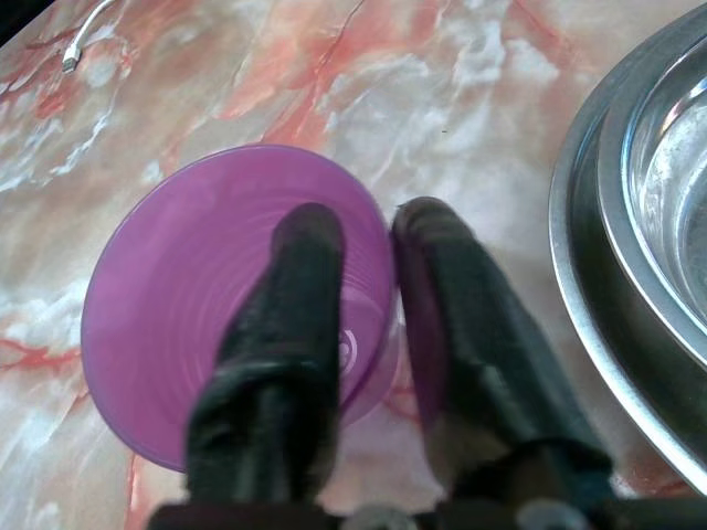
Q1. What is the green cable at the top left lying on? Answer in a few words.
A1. The cable is white; it's on a marble-patterned surface.

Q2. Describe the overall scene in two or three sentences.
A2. A gripper with two dark fingers is positioned at the rim of a purple cup, with one finger inside it and the other outside. The cup sits on a marble-patterned surface in reddish, beige and white tones. Shiny metal dishware is partly visible on the right, and the end of a white cable lies at the top left.

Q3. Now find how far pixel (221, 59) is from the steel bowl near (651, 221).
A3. Close to 0.314 m.

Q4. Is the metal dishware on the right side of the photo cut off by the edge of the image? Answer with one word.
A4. Yes

